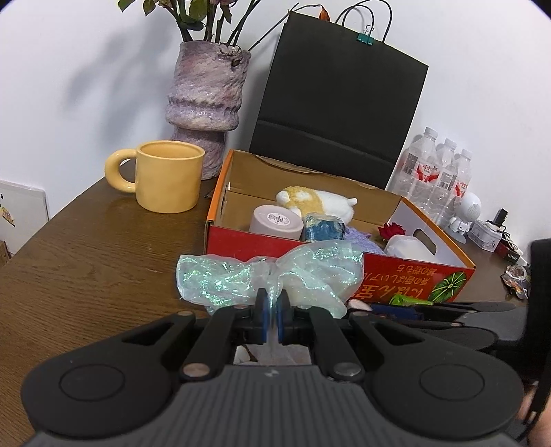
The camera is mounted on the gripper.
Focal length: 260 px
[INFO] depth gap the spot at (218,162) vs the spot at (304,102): 0.082 meters
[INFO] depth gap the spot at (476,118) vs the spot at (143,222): 0.170 meters
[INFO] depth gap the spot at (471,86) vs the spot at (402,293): 0.160 meters
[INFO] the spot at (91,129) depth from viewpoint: 0.457 meters
